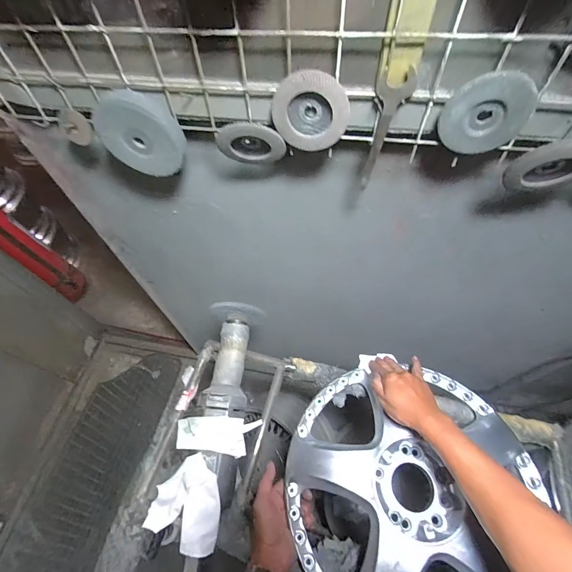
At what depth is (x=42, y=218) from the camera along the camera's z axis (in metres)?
1.41

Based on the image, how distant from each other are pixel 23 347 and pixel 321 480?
1.16 meters

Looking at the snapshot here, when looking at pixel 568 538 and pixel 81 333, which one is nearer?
pixel 568 538

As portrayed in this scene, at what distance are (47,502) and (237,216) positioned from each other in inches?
48.85

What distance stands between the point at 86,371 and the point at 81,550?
1.991ft

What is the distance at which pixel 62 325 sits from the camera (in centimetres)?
120.2

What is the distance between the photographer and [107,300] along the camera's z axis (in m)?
1.45

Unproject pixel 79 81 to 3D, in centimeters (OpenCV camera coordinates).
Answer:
(-26.9, -26.8, 40.0)

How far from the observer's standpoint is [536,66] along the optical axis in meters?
0.31

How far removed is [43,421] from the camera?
1.17 meters

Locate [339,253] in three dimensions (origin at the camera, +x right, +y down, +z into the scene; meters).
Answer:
(0.120, -0.073, 0.683)

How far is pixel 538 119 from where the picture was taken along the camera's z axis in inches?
14.42

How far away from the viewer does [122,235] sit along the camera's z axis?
709 mm

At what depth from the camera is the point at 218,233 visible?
681 millimetres

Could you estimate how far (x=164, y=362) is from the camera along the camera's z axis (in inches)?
53.07

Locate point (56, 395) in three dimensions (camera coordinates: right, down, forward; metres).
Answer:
(-0.905, 0.431, 1.207)

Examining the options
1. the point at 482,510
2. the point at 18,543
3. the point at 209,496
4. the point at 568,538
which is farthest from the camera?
the point at 18,543

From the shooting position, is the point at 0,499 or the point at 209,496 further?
the point at 0,499

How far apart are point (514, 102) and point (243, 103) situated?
0.988 ft

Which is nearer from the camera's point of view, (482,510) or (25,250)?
(482,510)

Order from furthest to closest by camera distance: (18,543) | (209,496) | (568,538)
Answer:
(18,543)
(209,496)
(568,538)

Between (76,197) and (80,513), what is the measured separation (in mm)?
1112

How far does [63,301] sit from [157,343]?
41.0 centimetres
